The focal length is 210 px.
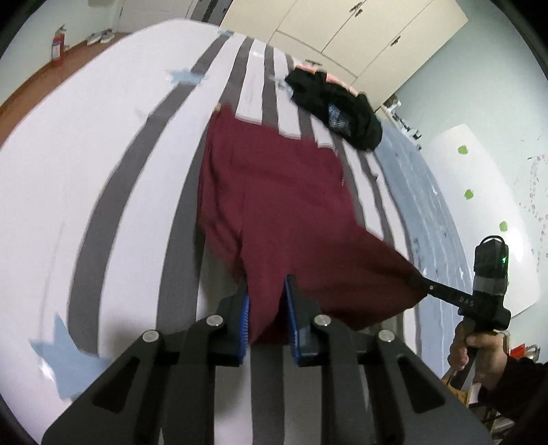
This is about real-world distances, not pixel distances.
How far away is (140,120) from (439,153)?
191.5cm

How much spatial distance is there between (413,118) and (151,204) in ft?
7.365

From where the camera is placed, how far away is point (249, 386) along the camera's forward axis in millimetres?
186

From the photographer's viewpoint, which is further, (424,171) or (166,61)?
(424,171)

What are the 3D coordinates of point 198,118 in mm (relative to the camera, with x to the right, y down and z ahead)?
(-124, -188, 326)

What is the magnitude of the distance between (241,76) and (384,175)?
20.77 inches

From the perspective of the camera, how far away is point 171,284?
20.1cm

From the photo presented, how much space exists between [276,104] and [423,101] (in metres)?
2.016

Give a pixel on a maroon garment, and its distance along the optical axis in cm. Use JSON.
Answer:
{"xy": [274, 191], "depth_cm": 27.3}

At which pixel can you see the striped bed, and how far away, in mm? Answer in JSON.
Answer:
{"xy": [102, 164], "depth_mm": 211}

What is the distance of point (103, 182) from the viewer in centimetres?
20.4

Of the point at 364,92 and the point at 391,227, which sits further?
the point at 364,92

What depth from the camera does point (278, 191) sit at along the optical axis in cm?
27.7

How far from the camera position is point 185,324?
0.623 feet

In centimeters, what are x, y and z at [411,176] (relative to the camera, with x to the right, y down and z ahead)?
(66.7, -22.5, 80.7)

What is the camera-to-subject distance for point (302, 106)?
523 mm

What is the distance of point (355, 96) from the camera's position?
485mm

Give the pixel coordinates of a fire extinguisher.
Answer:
(58, 46)

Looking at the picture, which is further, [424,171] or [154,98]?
[424,171]

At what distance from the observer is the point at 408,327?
0.351 metres
